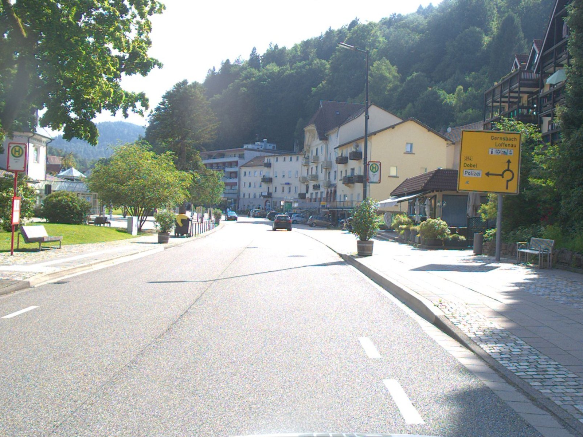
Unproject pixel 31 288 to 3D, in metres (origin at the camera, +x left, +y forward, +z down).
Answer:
(5.27, 12.17, 1.36)

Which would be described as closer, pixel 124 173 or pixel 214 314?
pixel 214 314

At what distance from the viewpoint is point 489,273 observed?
14.4 metres

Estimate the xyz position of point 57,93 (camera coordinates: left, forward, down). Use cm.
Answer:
(1313, 3357, -673)

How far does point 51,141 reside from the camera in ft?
212

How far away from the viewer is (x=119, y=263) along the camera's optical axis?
18.5 metres

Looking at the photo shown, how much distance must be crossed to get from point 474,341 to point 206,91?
71.5 m

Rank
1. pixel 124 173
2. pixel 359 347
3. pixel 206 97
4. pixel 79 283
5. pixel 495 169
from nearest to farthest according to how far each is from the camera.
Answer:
pixel 359 347 < pixel 79 283 < pixel 495 169 < pixel 124 173 < pixel 206 97

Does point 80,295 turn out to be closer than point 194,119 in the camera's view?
Yes

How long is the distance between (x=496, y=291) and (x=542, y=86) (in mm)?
39426

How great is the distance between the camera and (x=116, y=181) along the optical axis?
42.6m

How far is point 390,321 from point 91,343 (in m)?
4.08

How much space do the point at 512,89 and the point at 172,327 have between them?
149 feet

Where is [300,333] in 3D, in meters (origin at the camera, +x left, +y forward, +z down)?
(-0.12, 7.70, 1.43)

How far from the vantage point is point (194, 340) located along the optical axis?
7.36 meters

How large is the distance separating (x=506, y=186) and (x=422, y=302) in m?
11.3

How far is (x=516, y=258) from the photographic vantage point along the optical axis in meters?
19.9

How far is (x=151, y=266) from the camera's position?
1792cm

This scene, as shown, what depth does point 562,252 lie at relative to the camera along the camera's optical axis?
55.6 feet

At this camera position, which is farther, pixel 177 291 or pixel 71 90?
pixel 71 90

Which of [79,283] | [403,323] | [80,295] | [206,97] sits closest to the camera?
[403,323]

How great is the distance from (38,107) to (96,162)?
7.86 meters

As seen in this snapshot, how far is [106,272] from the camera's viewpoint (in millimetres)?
15707
